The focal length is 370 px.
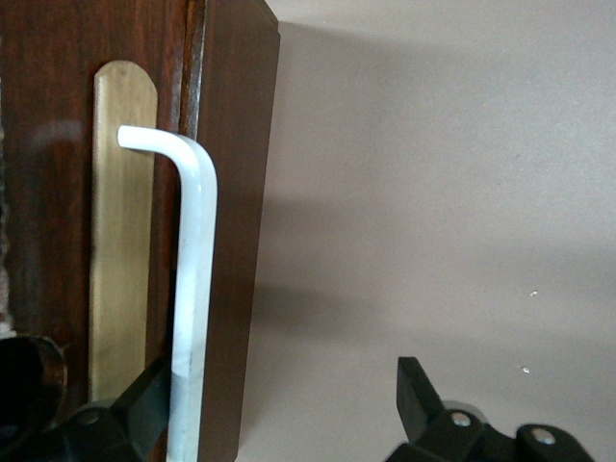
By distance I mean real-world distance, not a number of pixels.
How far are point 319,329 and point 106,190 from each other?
0.198 meters

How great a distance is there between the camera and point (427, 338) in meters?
0.267

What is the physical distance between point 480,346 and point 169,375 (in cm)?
20.9

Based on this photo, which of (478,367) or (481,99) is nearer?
(481,99)

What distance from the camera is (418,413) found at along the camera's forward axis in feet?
0.392

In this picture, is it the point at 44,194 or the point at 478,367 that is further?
the point at 478,367

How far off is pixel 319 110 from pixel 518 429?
220 mm

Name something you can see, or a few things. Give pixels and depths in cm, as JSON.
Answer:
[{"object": "brass plate", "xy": [120, 231], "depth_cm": 13.0}]

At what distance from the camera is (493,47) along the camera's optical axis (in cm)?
23.2

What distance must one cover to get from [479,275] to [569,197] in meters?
0.073

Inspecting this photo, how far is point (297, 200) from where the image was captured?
27.4 cm

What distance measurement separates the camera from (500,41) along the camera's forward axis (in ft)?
0.758

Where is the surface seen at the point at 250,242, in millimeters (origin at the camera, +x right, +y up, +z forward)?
(-43, -5, 265)

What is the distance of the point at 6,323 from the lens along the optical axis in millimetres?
98

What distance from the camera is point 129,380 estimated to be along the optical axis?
14.5 cm

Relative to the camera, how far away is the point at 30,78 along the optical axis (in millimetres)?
95

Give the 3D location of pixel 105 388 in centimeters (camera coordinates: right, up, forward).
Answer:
(-7.5, -5.6, 13.4)

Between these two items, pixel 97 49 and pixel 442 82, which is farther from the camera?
pixel 442 82
